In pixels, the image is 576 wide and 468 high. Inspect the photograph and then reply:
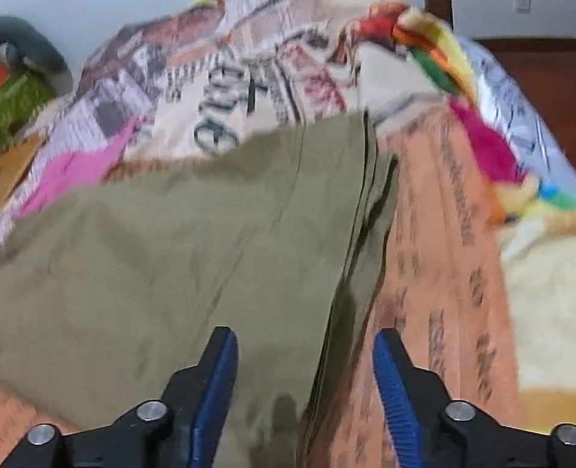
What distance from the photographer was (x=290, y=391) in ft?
0.556

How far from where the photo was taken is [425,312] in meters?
0.222

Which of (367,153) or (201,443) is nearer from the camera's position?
(201,443)

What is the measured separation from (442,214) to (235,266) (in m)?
0.152

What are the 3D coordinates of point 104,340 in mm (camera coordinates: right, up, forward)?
(-106, -60, 195)

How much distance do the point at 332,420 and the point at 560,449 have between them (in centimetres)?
13.4

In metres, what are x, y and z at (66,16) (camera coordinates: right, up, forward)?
(-1.021, 1.002, 1.322)

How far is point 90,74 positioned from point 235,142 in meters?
0.614

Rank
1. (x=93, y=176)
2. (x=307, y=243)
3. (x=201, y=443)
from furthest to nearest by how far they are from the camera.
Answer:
(x=93, y=176)
(x=307, y=243)
(x=201, y=443)

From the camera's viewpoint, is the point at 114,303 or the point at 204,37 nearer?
the point at 114,303

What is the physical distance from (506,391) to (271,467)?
4.83 inches

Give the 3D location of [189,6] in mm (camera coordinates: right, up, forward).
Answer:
(-421, 955, 1361)

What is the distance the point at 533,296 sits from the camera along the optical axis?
188mm

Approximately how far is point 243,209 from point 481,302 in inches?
7.23

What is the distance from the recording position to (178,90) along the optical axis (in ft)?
1.598

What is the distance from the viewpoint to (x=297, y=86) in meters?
0.431

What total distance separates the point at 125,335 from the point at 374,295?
0.511ft

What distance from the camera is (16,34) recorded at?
47.69 inches

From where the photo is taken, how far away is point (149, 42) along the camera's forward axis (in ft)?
2.379

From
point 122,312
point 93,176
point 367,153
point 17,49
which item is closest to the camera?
point 122,312

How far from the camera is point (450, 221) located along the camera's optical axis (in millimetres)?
254

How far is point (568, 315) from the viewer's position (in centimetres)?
17.1

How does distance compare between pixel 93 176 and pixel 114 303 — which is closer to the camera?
pixel 114 303
